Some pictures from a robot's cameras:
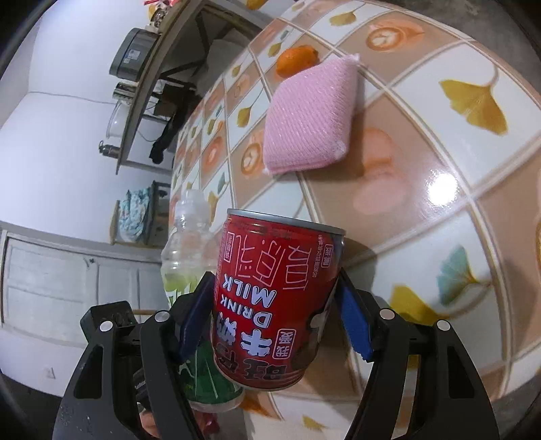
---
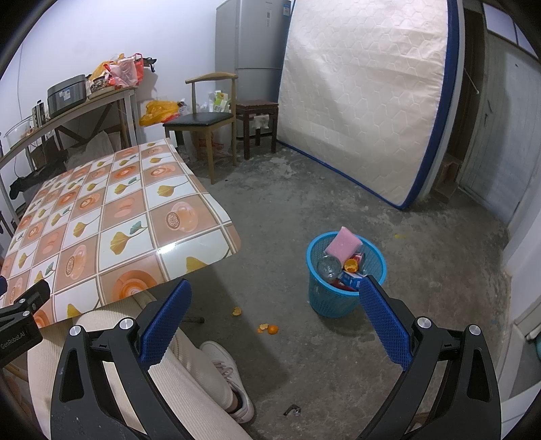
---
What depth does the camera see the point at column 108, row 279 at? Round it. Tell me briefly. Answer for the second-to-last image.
It's 1.39 m away.
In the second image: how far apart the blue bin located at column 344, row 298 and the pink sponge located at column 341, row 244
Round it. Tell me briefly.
My estimate is 0.16 m.
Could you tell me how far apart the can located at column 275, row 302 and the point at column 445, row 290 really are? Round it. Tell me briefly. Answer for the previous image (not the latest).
Close to 0.08 m.
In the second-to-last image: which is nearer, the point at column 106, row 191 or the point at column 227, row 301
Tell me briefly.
The point at column 227, row 301.
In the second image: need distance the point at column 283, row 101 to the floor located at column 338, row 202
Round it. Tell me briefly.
Looks like 1.20 m.
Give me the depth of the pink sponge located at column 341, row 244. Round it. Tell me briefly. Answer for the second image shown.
Looks like 0.58 m.
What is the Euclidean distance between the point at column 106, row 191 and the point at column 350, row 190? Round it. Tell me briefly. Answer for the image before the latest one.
Just about 2.00 m.
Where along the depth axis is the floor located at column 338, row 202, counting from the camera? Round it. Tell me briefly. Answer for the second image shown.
Close to 1.22 m.
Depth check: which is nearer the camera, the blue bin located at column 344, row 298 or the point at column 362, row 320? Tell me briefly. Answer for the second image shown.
The blue bin located at column 344, row 298 is nearer.
